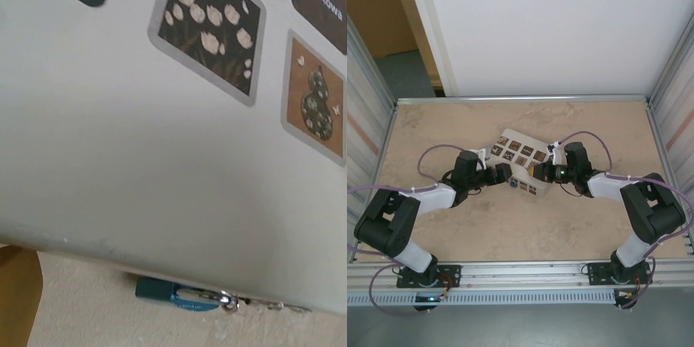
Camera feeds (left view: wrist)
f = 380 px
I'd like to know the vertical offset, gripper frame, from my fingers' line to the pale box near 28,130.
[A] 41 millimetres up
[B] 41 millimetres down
A
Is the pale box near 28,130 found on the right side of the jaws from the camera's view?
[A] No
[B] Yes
A
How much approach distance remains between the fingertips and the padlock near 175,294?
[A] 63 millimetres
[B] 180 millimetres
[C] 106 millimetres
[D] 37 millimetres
D
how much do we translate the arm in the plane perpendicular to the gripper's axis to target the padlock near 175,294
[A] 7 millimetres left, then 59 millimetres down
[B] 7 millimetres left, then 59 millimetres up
A
